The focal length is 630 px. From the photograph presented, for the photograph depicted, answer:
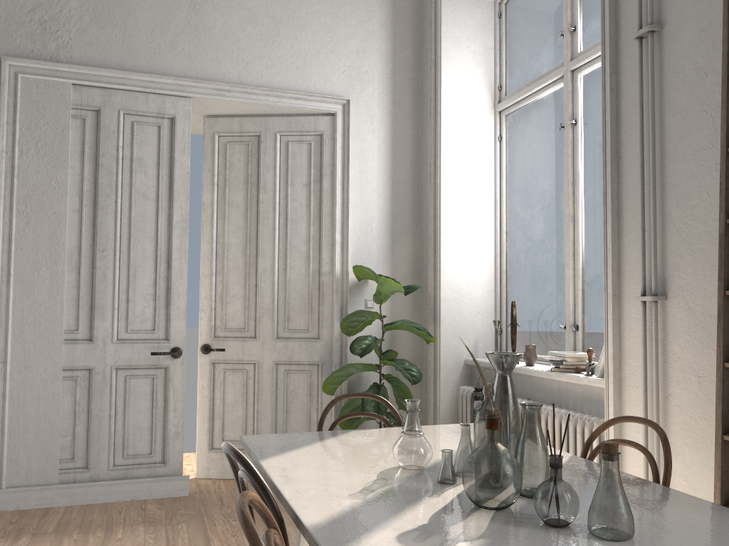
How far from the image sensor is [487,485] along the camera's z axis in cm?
159

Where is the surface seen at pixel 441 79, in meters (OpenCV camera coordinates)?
(0.58, -1.50, 4.77)

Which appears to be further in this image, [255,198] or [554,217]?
[255,198]

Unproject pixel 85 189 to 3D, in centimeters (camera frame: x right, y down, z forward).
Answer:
(-190, -61, 431)

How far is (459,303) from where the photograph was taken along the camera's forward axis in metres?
4.74

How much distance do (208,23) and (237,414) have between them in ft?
9.59

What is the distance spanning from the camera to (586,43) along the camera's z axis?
3952 mm

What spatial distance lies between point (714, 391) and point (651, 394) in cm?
33

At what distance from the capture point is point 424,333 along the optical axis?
14.8 ft

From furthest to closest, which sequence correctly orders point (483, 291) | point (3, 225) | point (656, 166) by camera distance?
point (483, 291) → point (3, 225) → point (656, 166)

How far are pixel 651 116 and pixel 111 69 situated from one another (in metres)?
3.49

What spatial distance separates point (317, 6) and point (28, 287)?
2.93m

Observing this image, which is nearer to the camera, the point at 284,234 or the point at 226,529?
the point at 226,529

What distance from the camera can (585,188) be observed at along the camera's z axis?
3931mm

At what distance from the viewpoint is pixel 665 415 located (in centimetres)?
262

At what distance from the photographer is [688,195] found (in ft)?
8.35

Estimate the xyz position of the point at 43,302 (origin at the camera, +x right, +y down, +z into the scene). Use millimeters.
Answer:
(-2117, 159, 4157)

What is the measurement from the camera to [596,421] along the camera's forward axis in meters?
3.18

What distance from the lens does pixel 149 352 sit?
4.38 metres

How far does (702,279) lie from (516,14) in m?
3.02

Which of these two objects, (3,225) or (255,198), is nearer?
(3,225)

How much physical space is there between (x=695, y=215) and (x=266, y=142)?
3.28 metres

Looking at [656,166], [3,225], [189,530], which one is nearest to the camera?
[656,166]
